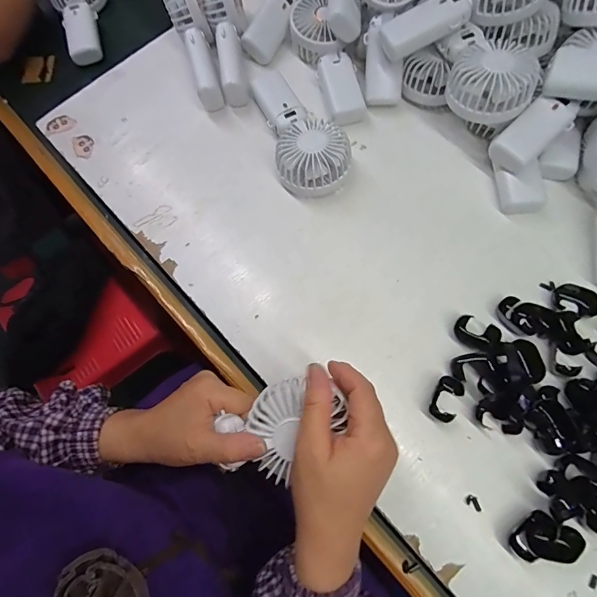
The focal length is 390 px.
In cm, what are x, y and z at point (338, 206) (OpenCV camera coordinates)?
(4.8, -10.9, 46.1)

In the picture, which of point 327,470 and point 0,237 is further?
point 0,237

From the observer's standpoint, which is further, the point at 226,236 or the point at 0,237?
the point at 0,237

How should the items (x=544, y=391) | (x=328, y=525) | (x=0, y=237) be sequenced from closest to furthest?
(x=328, y=525) < (x=544, y=391) < (x=0, y=237)

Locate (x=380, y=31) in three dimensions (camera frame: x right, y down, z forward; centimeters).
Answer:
(9.4, -30.9, 44.9)

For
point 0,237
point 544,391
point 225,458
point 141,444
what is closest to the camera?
point 225,458

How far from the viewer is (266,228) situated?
1.498 feet

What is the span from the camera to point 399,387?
1.269ft

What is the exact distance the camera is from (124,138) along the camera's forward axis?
51.0cm

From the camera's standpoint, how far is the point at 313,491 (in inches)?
10.16

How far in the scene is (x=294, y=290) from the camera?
0.43 metres

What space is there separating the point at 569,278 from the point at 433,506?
276mm

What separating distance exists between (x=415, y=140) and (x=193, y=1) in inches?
13.21

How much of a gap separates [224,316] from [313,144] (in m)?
0.21

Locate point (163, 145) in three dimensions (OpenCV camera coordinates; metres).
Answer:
(-0.175, -0.197, 0.503)

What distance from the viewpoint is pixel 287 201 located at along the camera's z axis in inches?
18.22

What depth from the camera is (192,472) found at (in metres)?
0.42

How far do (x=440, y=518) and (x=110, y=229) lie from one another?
19.26 inches

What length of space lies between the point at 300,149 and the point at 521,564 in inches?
17.67

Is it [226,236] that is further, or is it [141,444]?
[226,236]

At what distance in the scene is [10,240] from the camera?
87.5 cm

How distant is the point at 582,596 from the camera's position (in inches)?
12.99

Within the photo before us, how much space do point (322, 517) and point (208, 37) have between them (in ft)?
1.90
